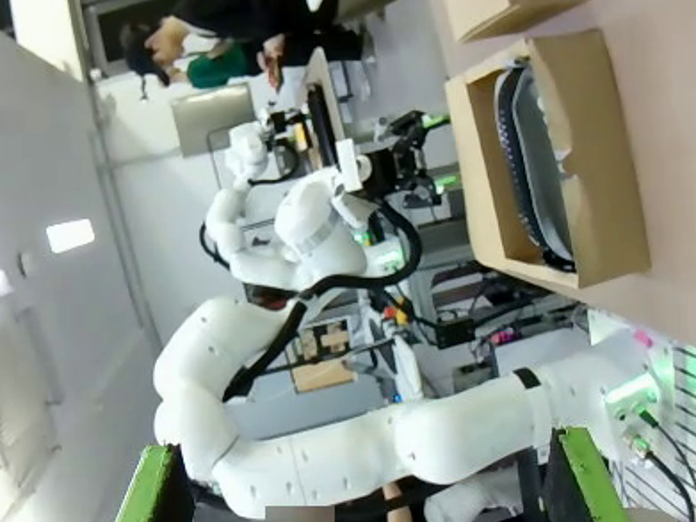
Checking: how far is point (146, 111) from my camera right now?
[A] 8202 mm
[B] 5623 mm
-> B
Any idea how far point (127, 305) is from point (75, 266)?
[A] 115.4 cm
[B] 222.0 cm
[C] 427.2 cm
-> A
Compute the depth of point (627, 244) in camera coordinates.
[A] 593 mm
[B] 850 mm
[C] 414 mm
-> A
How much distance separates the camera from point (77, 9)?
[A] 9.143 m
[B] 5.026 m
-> B
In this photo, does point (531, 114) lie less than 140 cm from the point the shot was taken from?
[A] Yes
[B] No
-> A
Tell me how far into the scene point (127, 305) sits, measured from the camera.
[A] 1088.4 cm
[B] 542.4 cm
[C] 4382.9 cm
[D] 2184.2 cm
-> B
